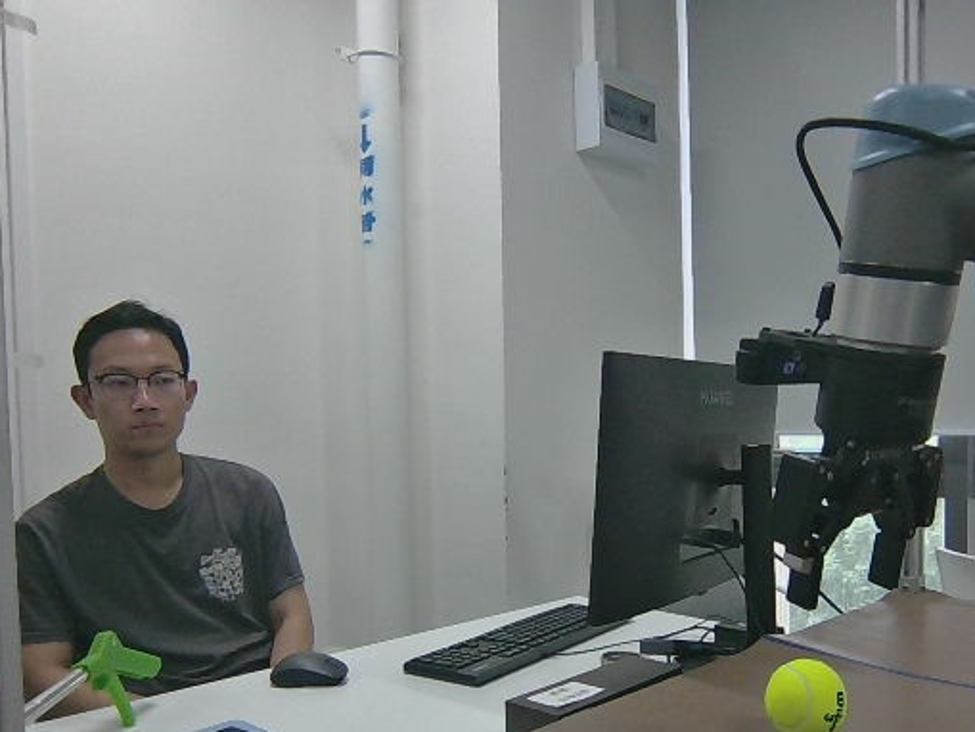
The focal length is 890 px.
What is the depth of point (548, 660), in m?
1.353
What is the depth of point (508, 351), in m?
2.379
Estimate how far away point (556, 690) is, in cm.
100.2
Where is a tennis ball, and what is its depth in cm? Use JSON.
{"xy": [807, 694], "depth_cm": 73.4}
